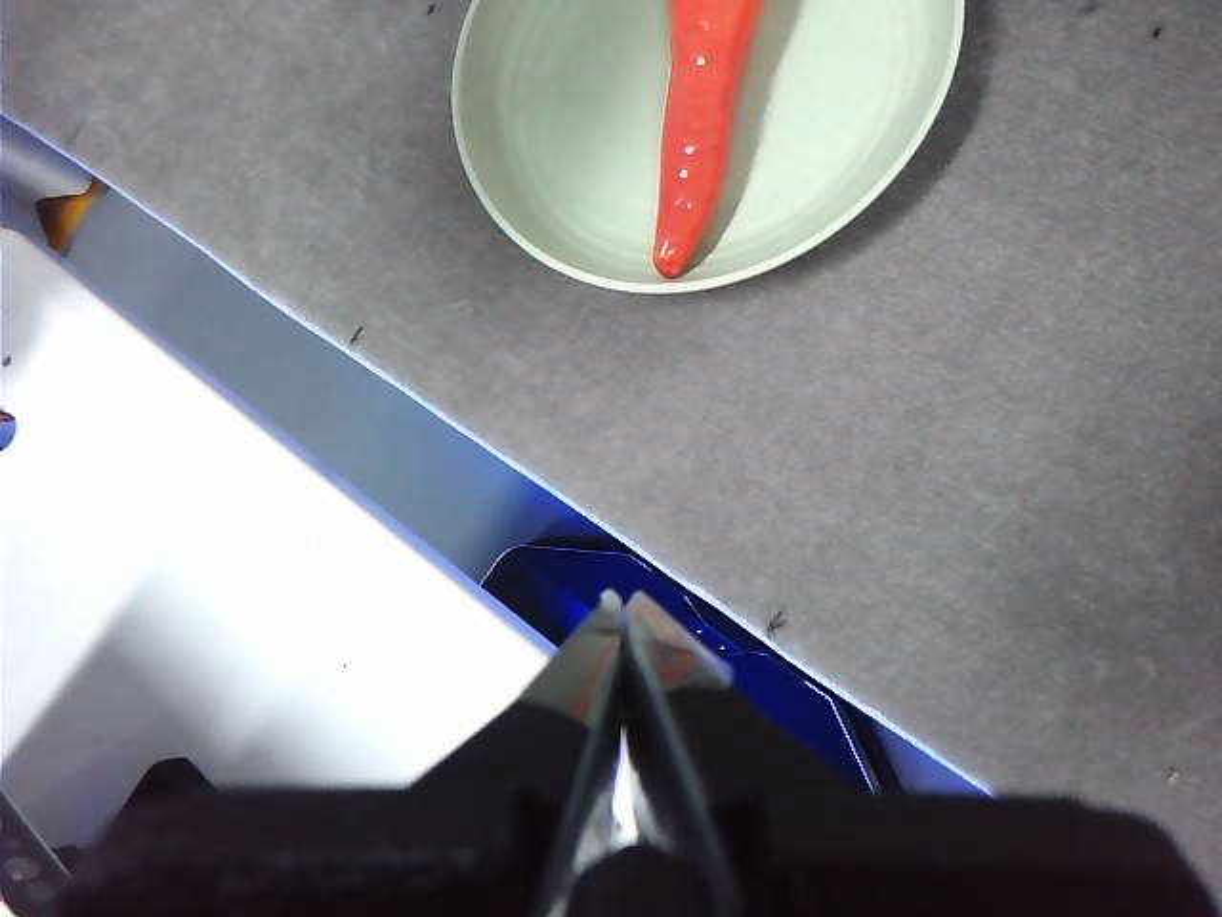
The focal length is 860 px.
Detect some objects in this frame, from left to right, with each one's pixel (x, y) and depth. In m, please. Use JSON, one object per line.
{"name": "light green bowl", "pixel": [558, 106], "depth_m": 0.377}
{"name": "red chili pepper", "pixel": [711, 39], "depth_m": 0.323}

